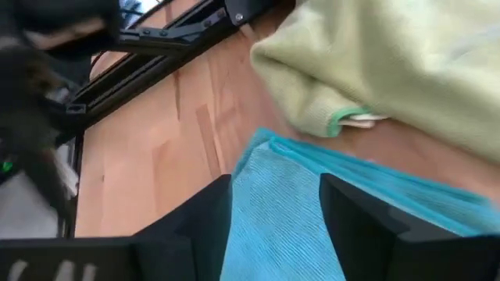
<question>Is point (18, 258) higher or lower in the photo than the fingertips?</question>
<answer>In the photo, point (18, 258) appears lower than the fingertips.</answer>
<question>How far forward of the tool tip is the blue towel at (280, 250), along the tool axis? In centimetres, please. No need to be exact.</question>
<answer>I'd say 6 centimetres.</answer>
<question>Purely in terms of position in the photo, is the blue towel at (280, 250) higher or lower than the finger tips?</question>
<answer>In the photo, the blue towel at (280, 250) appears lower than the finger tips.</answer>
